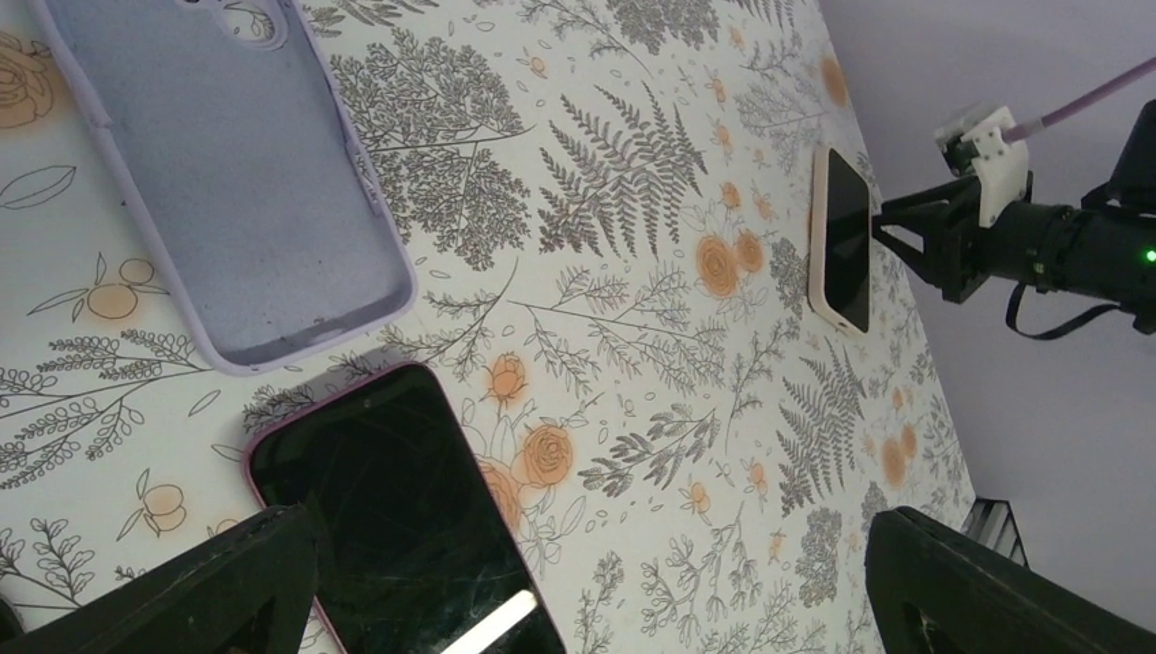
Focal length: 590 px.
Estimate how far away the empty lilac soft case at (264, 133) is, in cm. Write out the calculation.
Physical size: about 8.0 cm
Edges: (126, 202), (339, 97)
Size in the image = sqrt((339 - 126)^2 + (202 - 97)^2) = 237 px
Depth = focal length * physical size / size in the image = 590 * 8.0 / 237 = 19.9 cm
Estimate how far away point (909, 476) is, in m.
0.495
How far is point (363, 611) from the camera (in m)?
0.196
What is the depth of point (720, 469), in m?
0.338
